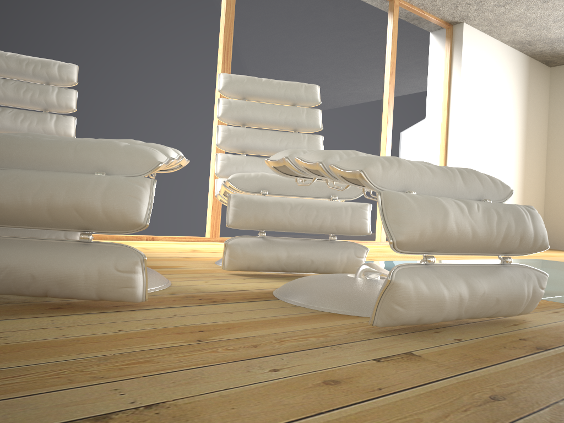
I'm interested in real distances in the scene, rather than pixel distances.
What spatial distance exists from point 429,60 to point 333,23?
56.0 inches

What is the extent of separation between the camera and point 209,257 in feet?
7.93

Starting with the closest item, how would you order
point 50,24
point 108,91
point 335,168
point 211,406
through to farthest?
point 211,406 → point 335,168 → point 50,24 → point 108,91

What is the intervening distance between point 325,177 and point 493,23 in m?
4.87

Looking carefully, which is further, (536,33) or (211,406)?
(536,33)

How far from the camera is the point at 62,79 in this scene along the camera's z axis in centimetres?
254

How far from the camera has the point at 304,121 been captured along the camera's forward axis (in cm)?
258

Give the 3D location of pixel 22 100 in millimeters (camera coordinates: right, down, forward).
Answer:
(-1278, -475, 2409)

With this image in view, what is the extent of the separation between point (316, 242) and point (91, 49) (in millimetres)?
2080

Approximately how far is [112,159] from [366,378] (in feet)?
2.63

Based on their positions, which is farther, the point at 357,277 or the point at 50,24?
the point at 50,24

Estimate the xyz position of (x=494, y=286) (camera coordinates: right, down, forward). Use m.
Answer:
(0.50, 0.21, 1.14)

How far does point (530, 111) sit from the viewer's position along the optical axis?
6276 millimetres

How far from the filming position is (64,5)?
2.96 metres

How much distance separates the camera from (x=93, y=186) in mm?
1076

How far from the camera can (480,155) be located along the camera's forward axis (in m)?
5.56

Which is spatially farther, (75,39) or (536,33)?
(536,33)

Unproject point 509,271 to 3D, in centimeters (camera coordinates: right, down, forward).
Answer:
(56, 18, 121)

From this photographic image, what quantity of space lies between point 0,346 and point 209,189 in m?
2.83

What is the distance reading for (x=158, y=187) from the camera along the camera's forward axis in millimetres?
3337

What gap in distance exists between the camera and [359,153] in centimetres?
131

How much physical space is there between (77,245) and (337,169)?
0.62 m

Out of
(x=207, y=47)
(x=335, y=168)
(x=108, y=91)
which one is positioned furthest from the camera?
(x=207, y=47)
